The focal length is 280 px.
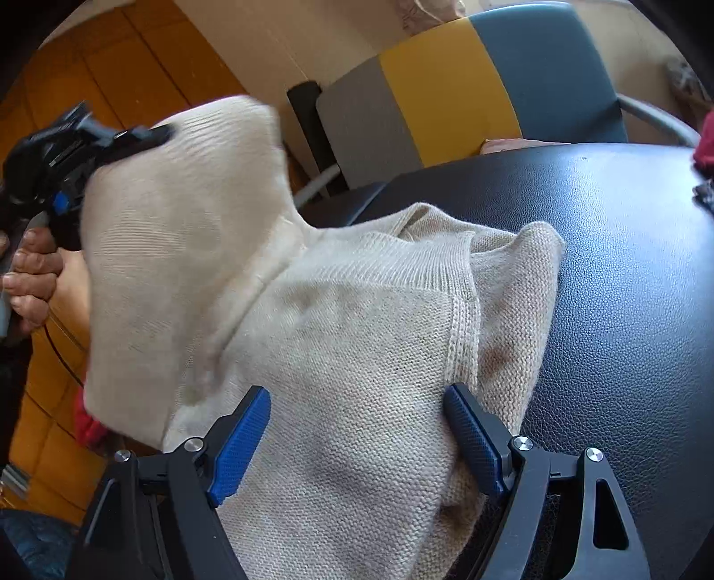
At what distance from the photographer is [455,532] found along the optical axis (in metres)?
0.07

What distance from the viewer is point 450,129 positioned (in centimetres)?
73.3

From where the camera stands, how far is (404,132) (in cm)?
83.0

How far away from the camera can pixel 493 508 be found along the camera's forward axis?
0.07 m

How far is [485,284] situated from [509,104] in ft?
2.80

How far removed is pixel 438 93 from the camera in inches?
26.20

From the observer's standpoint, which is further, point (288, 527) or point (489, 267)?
point (489, 267)

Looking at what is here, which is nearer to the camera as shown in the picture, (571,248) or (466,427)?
(466,427)

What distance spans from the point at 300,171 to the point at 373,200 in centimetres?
134.6

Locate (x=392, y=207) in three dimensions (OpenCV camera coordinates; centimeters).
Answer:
(4.7, -12.9, 33.2)

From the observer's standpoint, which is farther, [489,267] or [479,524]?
[489,267]

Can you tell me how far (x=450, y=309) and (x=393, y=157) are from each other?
99.2 cm

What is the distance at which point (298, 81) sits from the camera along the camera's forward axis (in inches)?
40.43

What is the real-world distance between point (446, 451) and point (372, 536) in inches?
1.56

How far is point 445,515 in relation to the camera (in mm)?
71

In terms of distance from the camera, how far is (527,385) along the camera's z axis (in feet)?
0.28

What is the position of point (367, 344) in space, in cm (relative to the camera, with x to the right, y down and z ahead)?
(0.5, 1.6, 12.0)
